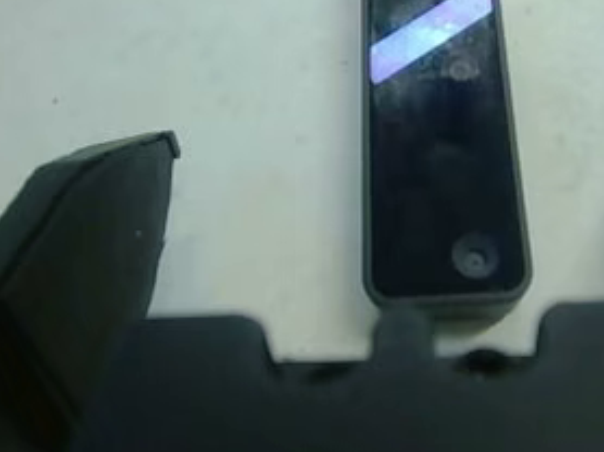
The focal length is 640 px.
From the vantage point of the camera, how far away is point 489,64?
0.114 metres

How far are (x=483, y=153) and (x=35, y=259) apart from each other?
0.069m

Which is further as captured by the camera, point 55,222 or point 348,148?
point 348,148

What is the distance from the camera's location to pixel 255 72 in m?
0.146

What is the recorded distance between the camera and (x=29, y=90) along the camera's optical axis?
157 mm

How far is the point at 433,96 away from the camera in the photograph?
0.114m

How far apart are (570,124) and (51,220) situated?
0.314 feet

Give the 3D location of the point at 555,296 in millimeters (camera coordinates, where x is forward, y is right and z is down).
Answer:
(115, 47, 13)

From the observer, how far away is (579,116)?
12.6 centimetres

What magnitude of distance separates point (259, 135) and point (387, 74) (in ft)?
0.113

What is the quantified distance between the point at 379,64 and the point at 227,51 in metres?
0.045

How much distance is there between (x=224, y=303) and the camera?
130 mm

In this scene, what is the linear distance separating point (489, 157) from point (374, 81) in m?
0.026

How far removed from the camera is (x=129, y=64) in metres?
0.153

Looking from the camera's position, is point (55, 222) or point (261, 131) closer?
point (55, 222)

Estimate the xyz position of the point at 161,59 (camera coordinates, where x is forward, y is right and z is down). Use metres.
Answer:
(0.152, -0.032, -0.038)

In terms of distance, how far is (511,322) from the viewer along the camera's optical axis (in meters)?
0.116

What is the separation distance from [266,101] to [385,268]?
54 millimetres

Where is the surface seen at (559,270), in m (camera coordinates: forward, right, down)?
(0.117, 0.048, 0.009)

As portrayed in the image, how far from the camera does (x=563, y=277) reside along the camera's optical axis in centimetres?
11.6
